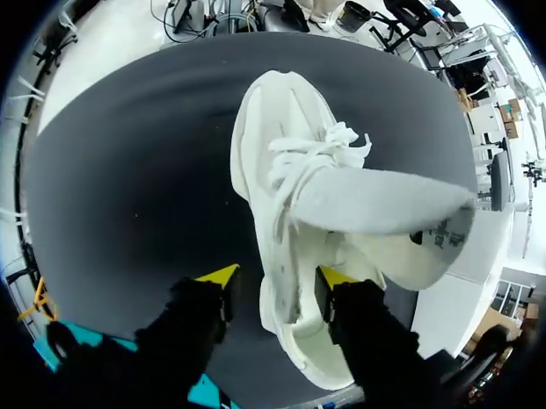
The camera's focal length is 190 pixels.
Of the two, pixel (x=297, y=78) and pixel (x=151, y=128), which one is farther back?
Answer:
pixel (x=151, y=128)
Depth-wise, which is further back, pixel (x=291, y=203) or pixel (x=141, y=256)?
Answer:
pixel (x=141, y=256)
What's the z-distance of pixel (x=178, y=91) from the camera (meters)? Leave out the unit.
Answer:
0.164
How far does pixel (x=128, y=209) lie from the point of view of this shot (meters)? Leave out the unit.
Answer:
0.162
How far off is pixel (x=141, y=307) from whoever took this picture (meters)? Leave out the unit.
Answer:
0.169
